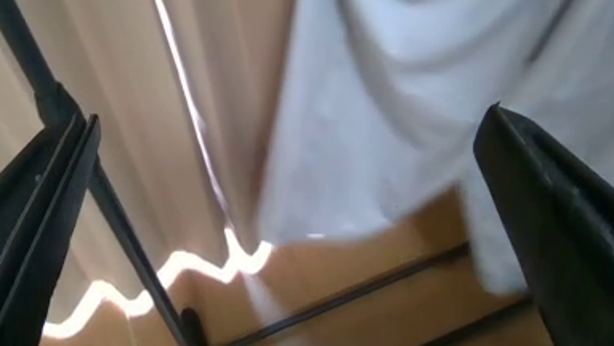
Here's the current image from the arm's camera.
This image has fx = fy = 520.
- How far apart are the surface at x=105, y=306 and the surface at x=169, y=345 in real space, point to point in centimetres? Tell me briefly.
- roughly 18.5 centimetres
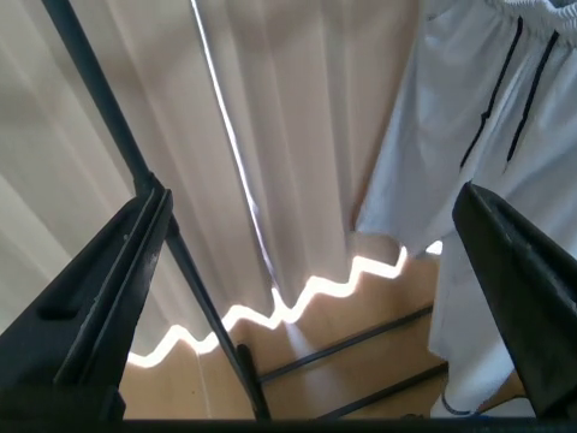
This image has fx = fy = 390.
- How far apart are the surface at x=129, y=217 and the surface at x=221, y=356 in real space, point to point in centimetres? Tell me briefly.
- roughly 113.4 centimetres
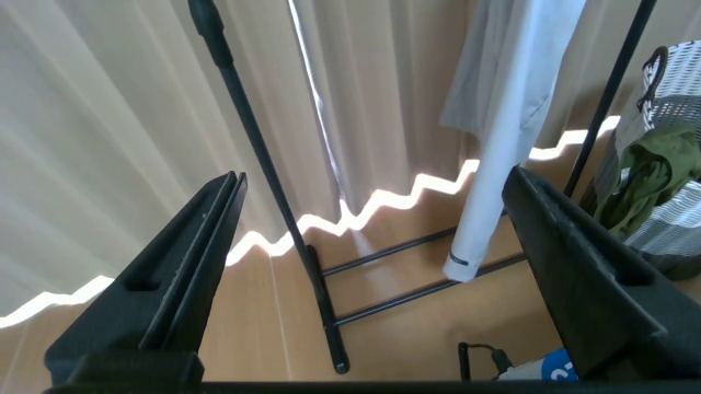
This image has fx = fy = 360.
- How far apart are the surface at x=501, y=140 and the surface at x=572, y=125 in real space, point to point in centimetres? Tell me briefly.
- roughly 89.3 centimetres
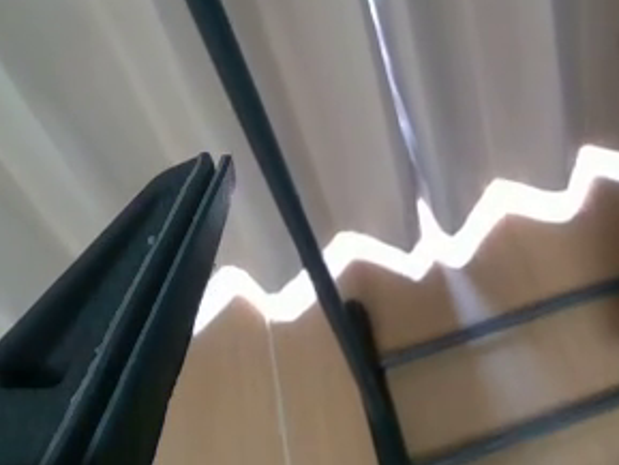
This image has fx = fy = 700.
- How far apart are the surface at x=148, y=13 and the surface at x=37, y=127 in real space, point to point in centimetres? Tell me briefly.
- roughly 20.7 centimetres
